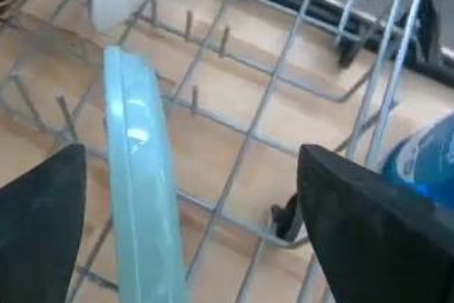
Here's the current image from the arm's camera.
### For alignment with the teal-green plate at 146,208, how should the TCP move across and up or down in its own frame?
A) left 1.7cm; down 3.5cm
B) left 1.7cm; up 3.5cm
A) left 1.7cm; down 3.5cm

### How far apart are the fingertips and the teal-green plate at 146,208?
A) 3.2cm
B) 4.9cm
B) 4.9cm

